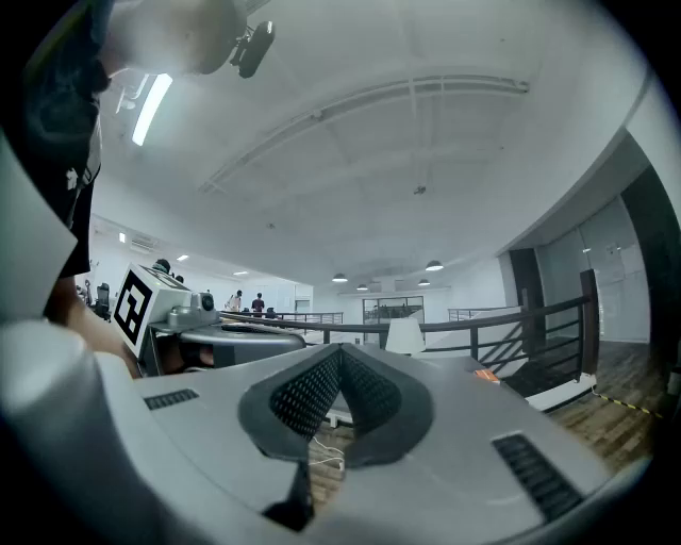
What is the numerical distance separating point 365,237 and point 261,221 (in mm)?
2986

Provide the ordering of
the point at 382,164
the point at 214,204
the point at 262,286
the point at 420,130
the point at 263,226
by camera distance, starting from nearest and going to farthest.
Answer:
the point at 420,130 → the point at 382,164 → the point at 214,204 → the point at 263,226 → the point at 262,286

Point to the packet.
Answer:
[486,375]

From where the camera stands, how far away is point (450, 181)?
2.78 metres

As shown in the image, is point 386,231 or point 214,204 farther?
point 386,231

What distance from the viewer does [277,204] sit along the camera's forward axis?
3.47 m

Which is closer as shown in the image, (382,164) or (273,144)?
(273,144)

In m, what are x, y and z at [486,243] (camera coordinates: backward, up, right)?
(-3.038, 0.581, 3.432)

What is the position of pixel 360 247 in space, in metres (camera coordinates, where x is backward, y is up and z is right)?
(-5.304, 0.675, 0.601)

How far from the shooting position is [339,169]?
2.71m

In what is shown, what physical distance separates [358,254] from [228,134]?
4900 millimetres

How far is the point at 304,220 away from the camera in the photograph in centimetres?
406.4

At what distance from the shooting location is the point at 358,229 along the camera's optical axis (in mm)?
4438

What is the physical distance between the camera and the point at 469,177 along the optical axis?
257.2 cm

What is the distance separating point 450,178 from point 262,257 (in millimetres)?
5629

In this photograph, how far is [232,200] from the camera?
9.964 feet

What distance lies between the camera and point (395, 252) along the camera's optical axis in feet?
18.46

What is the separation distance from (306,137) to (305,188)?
113.3 centimetres
